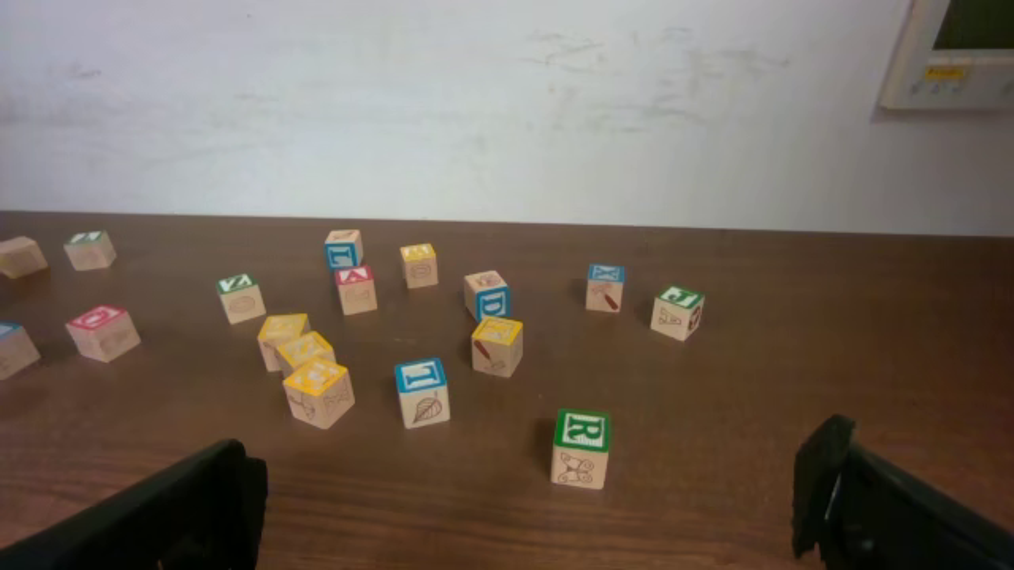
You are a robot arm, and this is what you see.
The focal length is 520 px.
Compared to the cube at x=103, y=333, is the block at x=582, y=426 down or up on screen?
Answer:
down
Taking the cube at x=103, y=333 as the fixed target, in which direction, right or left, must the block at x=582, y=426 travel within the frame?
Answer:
left
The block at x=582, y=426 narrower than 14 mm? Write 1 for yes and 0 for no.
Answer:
0
